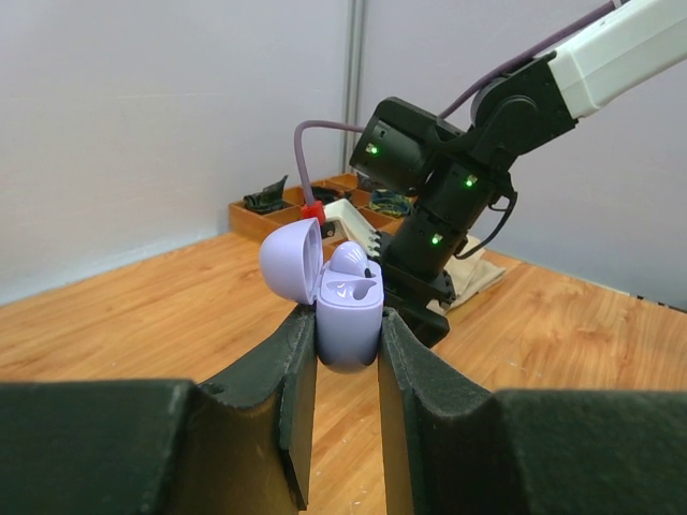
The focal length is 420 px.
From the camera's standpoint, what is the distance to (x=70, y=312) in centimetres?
51.7

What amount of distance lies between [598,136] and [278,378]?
77.7cm

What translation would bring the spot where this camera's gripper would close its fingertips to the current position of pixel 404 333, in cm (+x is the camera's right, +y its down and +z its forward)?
(1.5, 0.1, -3.5)

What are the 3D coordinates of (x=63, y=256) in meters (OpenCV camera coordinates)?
(-0.407, -0.006, 0.590)

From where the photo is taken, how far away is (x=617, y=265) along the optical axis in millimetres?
731

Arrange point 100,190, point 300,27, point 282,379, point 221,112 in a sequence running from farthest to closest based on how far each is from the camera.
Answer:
point 300,27
point 221,112
point 100,190
point 282,379

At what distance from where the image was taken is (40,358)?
1.445 ft

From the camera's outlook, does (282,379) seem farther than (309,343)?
No

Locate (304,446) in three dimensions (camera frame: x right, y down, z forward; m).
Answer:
(-0.012, 0.047, 0.105)

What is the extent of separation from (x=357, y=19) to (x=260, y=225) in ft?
1.651

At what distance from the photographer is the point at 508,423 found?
0.106ft

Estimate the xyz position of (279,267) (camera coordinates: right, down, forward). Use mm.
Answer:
(-20, 2, 120)

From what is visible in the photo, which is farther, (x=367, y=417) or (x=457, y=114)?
(x=457, y=114)

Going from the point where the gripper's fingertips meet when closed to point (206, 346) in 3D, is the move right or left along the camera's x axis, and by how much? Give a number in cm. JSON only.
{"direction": "left", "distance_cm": 16.3}

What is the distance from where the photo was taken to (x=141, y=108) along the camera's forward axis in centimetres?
60.8

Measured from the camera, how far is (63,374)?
0.422 metres

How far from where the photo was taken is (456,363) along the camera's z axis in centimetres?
48.0

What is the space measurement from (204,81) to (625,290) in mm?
802

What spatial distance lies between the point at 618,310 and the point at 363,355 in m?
0.622

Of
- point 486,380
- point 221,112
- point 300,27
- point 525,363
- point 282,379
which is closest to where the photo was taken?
point 282,379

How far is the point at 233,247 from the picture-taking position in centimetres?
71.6

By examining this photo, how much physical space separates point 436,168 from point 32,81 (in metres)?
0.497

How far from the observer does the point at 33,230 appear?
21.64 inches

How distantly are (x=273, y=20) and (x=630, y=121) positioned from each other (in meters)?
0.620

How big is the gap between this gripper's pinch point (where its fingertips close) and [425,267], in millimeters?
239

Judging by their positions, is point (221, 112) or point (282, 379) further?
point (221, 112)

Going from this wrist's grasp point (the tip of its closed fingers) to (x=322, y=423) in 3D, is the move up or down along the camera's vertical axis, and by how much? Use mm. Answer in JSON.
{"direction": "down", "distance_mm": 132}
